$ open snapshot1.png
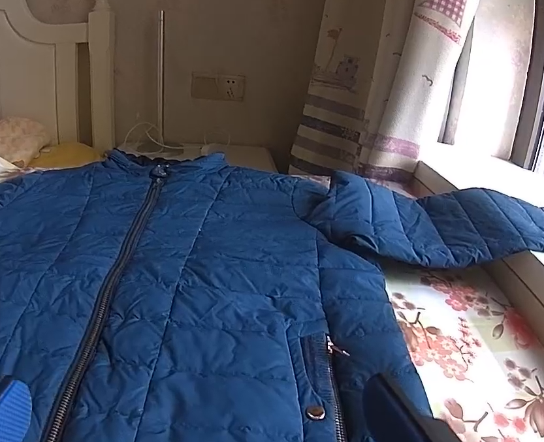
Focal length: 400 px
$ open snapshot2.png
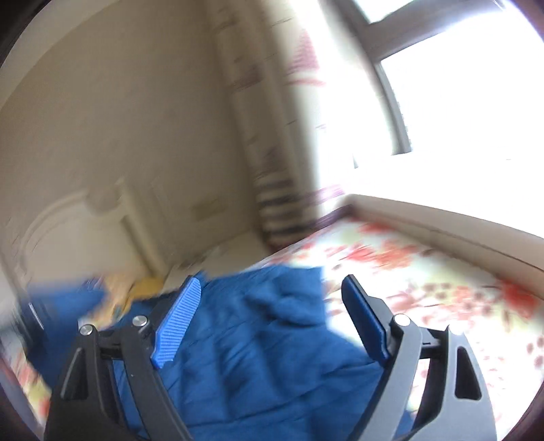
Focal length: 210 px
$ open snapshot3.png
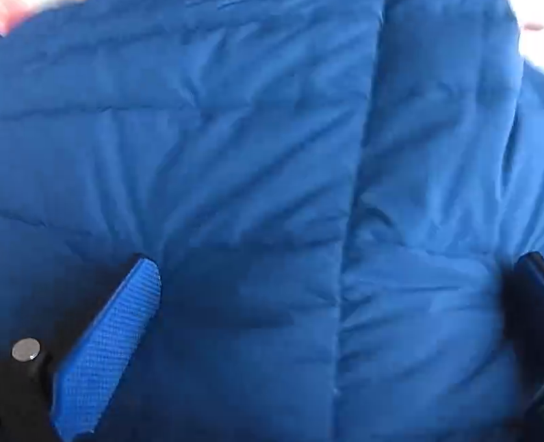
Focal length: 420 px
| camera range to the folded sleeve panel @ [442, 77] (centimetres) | 11.4 |
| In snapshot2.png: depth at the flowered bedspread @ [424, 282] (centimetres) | 20.5 |
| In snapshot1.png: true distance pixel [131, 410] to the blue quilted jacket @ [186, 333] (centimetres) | 8.4 |
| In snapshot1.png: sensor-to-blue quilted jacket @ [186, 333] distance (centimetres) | 29.3 |
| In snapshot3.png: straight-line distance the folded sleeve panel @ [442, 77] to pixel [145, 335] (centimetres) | 11.2 |
